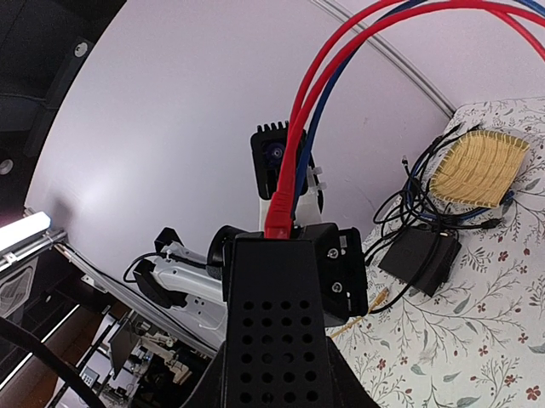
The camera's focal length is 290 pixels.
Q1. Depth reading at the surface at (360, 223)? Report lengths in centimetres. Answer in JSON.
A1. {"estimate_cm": 76.8}

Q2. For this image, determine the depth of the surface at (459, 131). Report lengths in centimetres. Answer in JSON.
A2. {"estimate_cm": 59.1}

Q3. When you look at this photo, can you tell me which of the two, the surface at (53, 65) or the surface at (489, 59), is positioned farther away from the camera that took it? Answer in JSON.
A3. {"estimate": "surface at (53, 65)"}

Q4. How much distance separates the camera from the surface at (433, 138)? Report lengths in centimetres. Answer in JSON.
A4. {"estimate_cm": 71.8}

